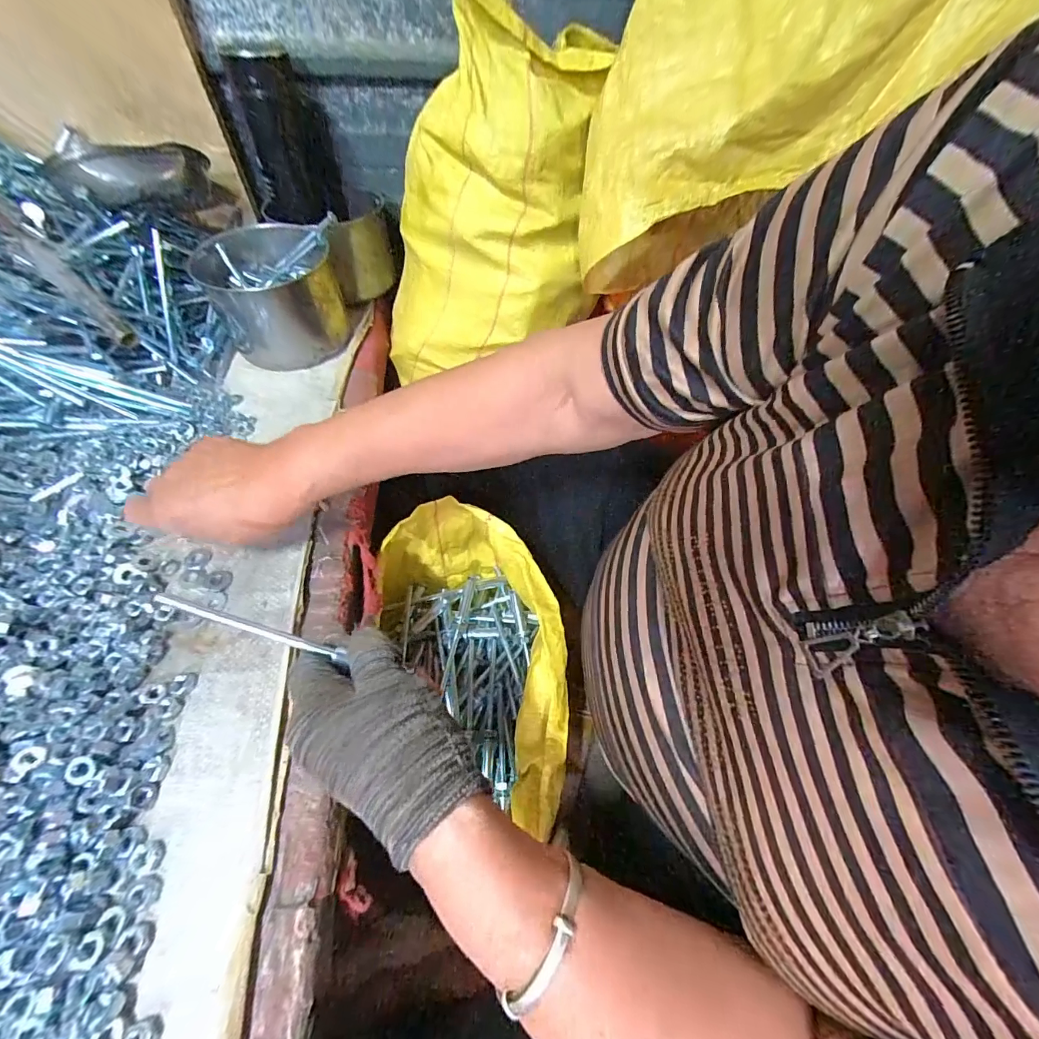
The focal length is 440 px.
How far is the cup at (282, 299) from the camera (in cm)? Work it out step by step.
Opposite edges: (188, 273), (335, 273)
Actual size ≈ 16.6 cm
Apparent size = 335 - 188 = 147 px
Depth = focal length · actual size / apparent size = 440 · 16.6 / 147 = 49.7 cm
